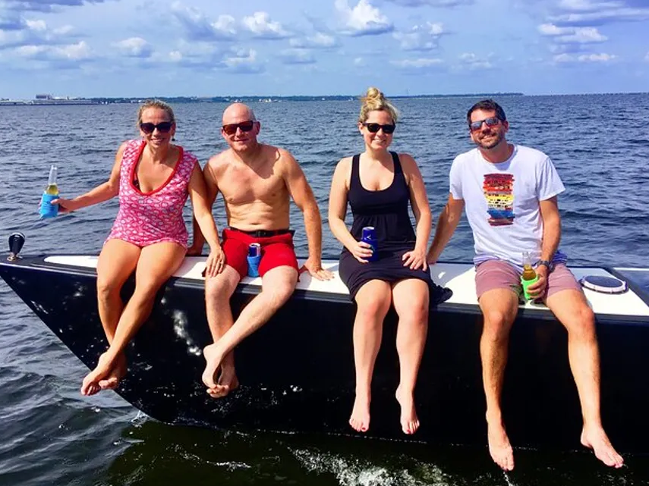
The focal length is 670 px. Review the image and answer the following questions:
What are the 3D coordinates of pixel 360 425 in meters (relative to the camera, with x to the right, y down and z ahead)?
(0.22, 1.13, 4.15)

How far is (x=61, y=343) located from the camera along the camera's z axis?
7959mm

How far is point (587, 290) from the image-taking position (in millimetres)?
4551

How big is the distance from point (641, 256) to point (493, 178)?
726cm

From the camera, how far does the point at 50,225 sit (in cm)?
1377

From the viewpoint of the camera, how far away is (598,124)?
45.9 meters

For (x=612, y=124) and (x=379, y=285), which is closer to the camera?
(x=379, y=285)

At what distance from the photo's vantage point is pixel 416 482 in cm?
470

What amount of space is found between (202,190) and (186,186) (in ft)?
0.39

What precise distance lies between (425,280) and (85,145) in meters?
33.6

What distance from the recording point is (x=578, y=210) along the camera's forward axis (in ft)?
46.0

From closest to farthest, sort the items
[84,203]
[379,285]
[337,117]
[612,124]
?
[379,285] < [84,203] < [612,124] < [337,117]

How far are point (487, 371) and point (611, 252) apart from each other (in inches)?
300

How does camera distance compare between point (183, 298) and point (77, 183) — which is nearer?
point (183, 298)

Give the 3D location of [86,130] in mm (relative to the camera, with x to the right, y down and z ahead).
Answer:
(-18140, -8586, 51990)

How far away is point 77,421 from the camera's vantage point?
6.00m

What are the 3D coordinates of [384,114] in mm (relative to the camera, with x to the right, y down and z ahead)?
(409, -874, 4568)

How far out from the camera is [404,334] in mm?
4257

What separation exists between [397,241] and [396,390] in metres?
1.04

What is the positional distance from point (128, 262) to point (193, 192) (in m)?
0.68

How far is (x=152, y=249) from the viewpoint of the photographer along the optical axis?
487cm

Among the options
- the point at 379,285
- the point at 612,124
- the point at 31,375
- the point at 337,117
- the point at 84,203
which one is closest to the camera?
the point at 379,285

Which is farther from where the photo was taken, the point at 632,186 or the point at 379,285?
the point at 632,186
